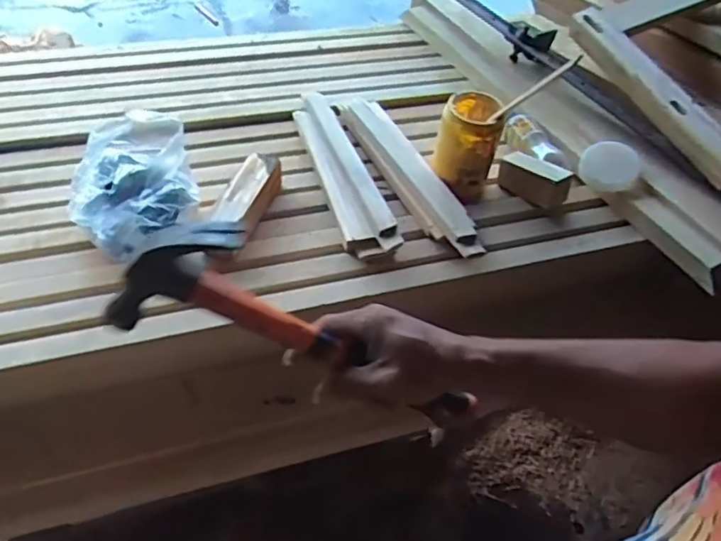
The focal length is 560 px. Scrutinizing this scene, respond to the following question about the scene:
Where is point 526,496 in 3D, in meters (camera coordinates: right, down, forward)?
(0.449, 0.610, 1.505)

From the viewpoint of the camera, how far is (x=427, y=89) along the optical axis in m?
1.05

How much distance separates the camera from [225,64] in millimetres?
1054

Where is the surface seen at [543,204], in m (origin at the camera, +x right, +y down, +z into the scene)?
(0.286, -0.104, 0.871)

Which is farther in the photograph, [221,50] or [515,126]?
[221,50]

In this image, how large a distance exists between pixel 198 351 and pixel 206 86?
1.719ft

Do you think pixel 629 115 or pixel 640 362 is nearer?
pixel 640 362

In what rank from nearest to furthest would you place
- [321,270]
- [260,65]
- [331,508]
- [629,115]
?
[321,270] < [629,115] < [260,65] < [331,508]

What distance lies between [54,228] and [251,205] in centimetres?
27.7

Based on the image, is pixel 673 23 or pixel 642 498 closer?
pixel 673 23

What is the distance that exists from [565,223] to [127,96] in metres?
0.77

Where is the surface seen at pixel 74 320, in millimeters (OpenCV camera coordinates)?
(-350, 61, 683)

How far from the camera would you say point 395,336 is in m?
0.45

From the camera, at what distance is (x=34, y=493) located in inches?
26.55

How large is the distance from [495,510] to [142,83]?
1.31 m

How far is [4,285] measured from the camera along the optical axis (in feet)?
2.40

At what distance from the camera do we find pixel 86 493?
68.6 centimetres

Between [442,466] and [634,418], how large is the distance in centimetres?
109.6

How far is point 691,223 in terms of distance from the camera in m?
0.83

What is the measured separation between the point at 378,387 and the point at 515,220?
1.640ft

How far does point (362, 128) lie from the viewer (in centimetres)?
93.1

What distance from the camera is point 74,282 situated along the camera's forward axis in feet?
2.43

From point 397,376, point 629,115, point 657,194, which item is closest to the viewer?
point 397,376
